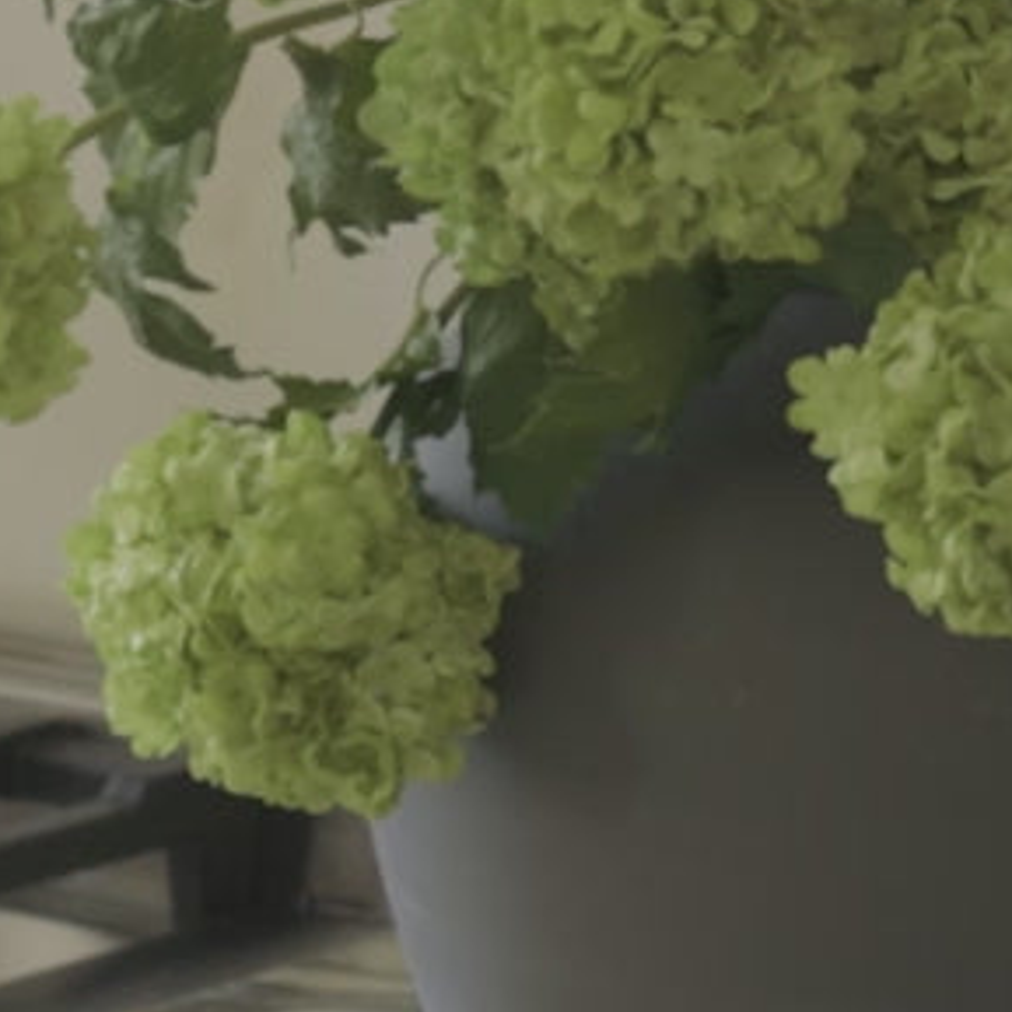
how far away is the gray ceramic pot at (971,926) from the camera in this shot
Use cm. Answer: 166.8 centimeters
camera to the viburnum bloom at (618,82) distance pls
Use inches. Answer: 62.1 inches
